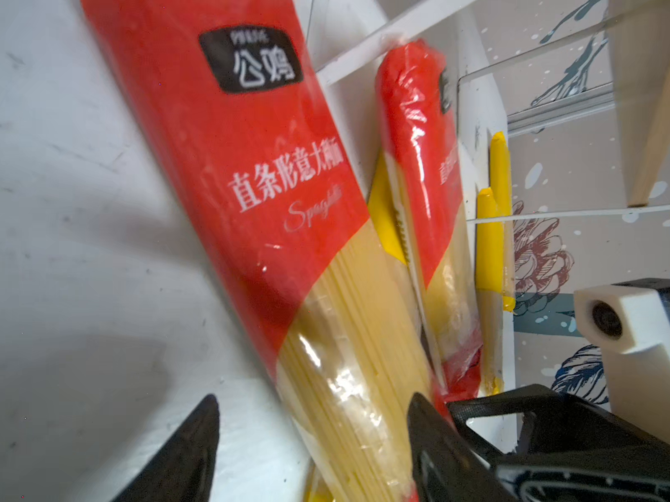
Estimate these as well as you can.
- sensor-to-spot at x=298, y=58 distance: 11.2 centimetres
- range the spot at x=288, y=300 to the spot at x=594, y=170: 85.2 centimetres
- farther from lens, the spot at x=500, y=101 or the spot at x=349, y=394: the spot at x=500, y=101
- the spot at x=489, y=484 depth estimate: 6.3 centimetres
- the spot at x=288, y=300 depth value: 10.7 centimetres
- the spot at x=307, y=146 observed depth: 11.0 centimetres
